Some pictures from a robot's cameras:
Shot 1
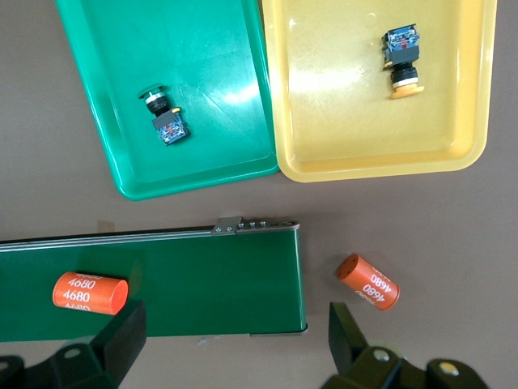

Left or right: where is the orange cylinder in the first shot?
left
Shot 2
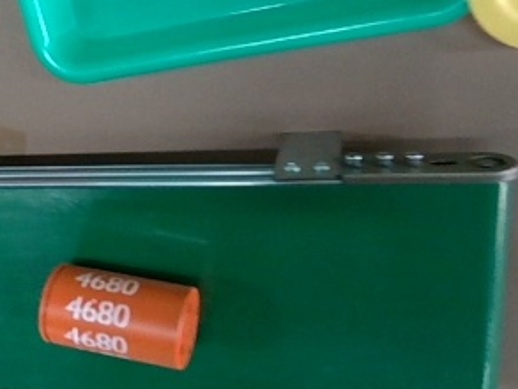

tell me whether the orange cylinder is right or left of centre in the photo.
left
